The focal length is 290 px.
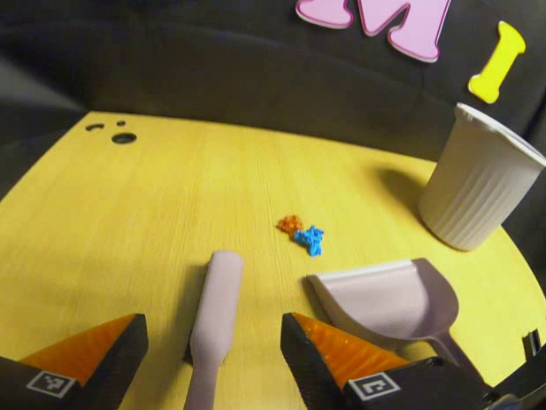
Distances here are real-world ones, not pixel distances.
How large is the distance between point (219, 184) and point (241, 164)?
8.6 centimetres

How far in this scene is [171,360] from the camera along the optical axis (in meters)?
0.218

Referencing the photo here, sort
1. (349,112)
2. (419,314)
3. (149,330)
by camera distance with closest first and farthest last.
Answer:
(149,330) → (419,314) → (349,112)

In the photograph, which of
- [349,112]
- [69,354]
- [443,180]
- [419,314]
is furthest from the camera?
[349,112]

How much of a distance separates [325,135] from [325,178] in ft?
0.611

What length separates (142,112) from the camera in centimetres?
57.6

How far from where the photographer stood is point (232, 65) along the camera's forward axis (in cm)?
50.1

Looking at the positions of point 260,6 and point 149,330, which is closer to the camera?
point 149,330

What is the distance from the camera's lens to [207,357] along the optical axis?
18.5 cm

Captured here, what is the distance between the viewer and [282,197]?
1.519ft

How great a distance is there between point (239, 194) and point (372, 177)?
315 millimetres

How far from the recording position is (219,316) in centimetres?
21.8

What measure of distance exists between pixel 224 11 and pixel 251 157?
32.8 cm

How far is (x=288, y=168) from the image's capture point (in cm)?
54.1

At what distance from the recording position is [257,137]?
2.031 ft

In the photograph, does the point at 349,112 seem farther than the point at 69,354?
Yes

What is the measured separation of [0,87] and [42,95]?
115mm

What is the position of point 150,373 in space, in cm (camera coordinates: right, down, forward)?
(-10.0, 18.0, 20.1)

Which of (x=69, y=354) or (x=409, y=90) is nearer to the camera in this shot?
(x=69, y=354)

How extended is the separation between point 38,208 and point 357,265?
46.6 centimetres

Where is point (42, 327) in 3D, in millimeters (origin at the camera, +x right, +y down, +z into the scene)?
(-220, 148, 188)

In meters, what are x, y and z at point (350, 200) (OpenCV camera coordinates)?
(0.143, -0.008, 0.505)

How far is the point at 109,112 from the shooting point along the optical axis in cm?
55.8
